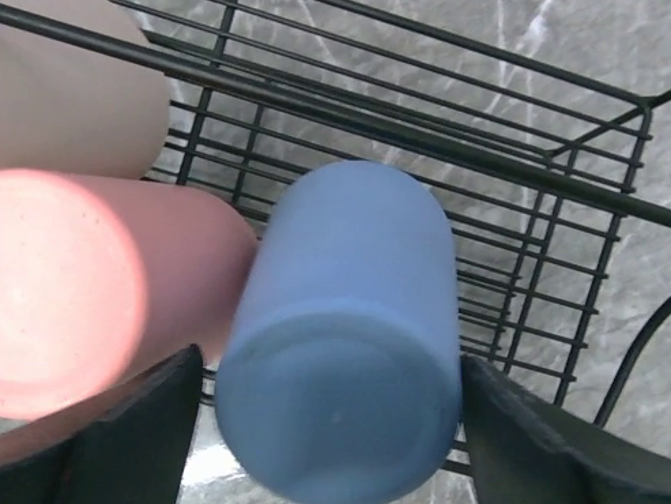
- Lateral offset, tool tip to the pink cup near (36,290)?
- 6.8 centimeters to the left, more or less.
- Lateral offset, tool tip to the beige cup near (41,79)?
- 9.0 centimeters to the left, more or less.
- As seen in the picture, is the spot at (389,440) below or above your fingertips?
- The spot at (389,440) appears below the fingertips in the picture.
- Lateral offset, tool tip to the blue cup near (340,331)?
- 0.3 centimeters to the right, more or less.
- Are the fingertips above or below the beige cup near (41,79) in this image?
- In the image, the fingertips are below the beige cup near (41,79).
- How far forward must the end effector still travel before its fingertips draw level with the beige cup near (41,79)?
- The beige cup near (41,79): 7.2 centimeters.
